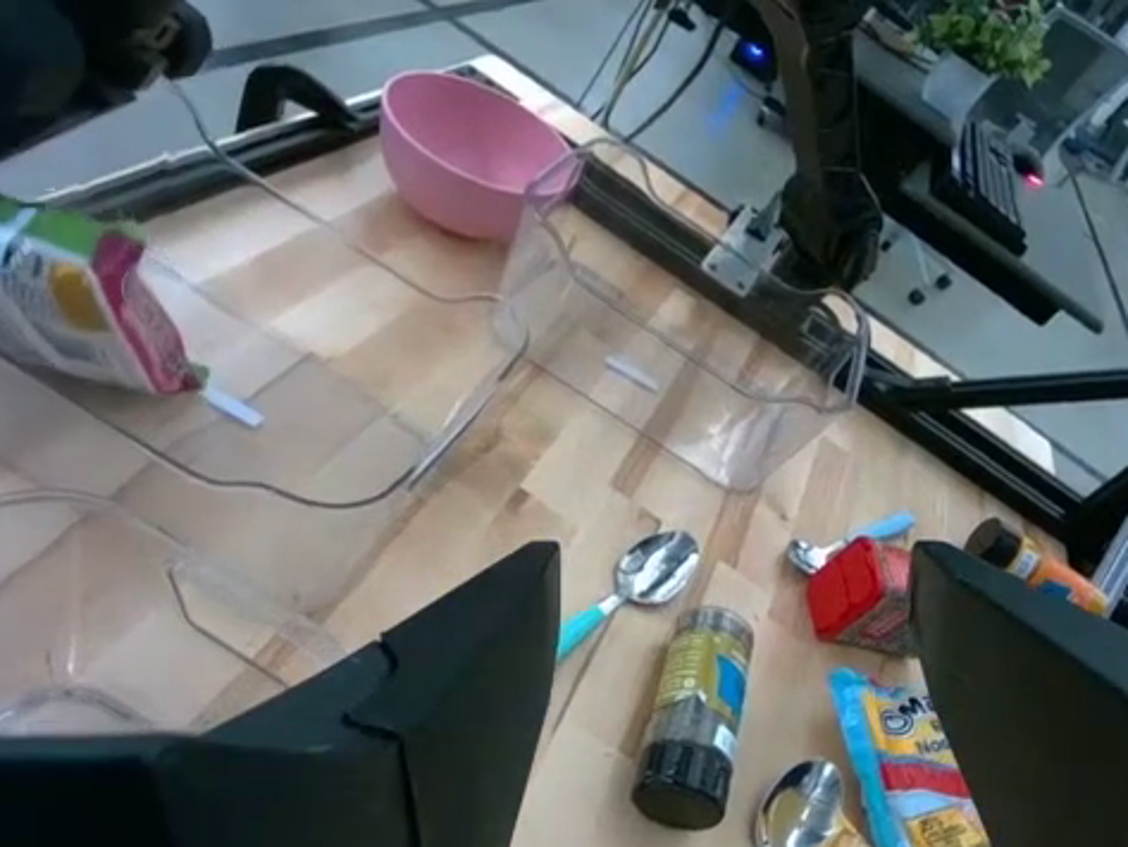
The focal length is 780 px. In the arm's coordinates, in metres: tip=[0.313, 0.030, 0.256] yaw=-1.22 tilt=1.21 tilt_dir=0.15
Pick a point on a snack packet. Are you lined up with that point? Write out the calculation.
Snack packet: pixel (22, 270)
Going straight down, the gripper lands: below the picture
Gap right in the picture ~ -0.200 m
Gap up in the picture ~ 0.190 m
Picture right, in the arm's axes = (cos(yaw), sin(yaw)) = (cos(-1.22), sin(-1.22)) = (0.344, -0.939)
Picture up, in the arm's axes = (-sin(yaw), cos(yaw)) = (0.939, 0.344)
Move = gap right * picture right + gap up * picture up = -0.200 * (0.344, -0.939) + 0.190 * (0.939, 0.344) = (0.110, 0.253) m
Target = tip + move = (0.313, 0.030) + (0.110, 0.253) = (0.423, 0.283) m
Length of the move = sqrt(0.110**2 + 0.253**2) = 0.276 m
Lined up (within 0.02 m)? 0.276 >= 0.02, so no
